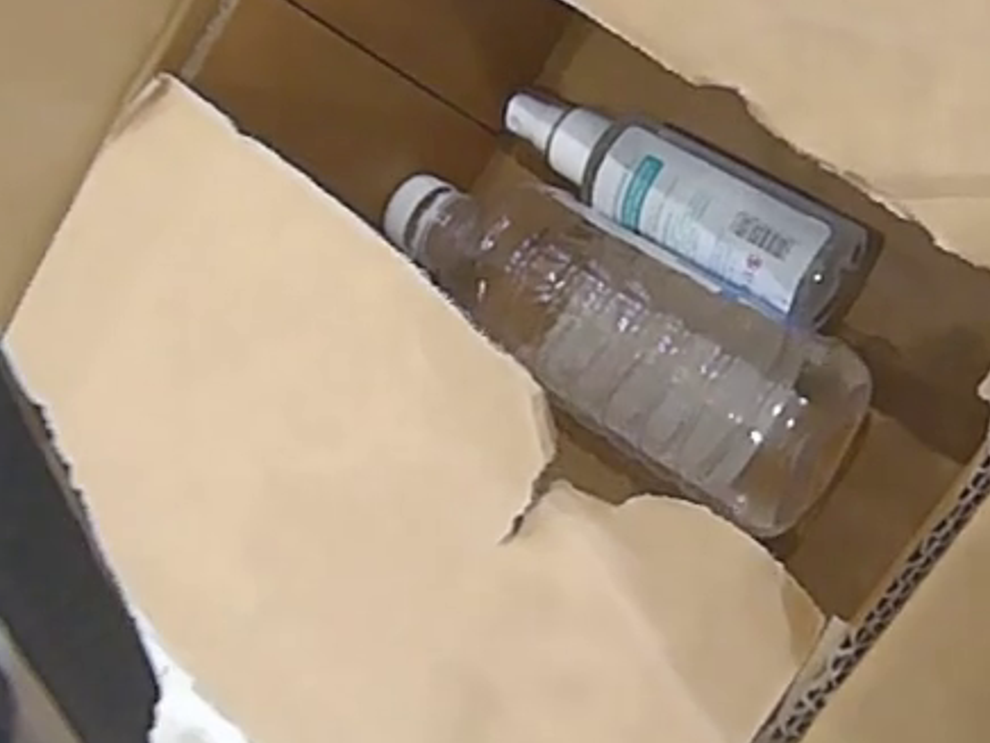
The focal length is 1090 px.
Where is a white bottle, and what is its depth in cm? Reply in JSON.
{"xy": [664, 185], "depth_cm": 36.7}
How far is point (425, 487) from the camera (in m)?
0.24
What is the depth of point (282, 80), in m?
0.34
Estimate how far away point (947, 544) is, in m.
0.20
